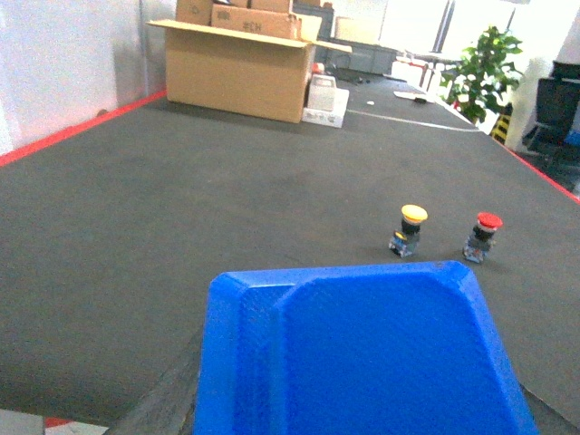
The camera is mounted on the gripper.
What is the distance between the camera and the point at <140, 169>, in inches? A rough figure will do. Depth: 30 in.
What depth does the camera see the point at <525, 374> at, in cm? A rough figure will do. It's 42 cm away.
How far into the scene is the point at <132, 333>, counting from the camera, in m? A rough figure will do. Roughly 0.40 m from the viewpoint.
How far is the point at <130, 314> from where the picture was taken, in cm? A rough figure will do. Estimated at 42 cm.
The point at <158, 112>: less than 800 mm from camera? no
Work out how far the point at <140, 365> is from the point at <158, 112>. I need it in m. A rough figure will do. About 0.95 m.
